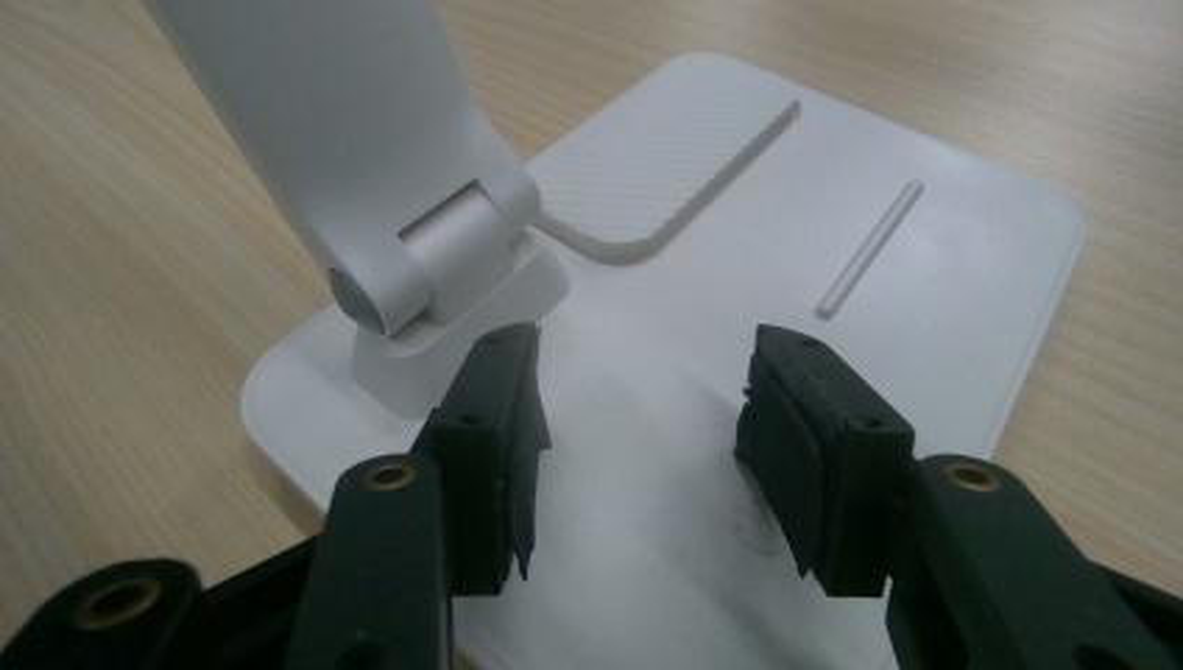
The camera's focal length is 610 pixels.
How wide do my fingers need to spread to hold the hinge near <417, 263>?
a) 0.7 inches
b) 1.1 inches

a

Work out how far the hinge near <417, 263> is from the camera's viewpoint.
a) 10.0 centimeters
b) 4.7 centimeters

a

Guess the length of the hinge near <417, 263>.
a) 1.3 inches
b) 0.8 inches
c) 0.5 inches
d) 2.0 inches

a

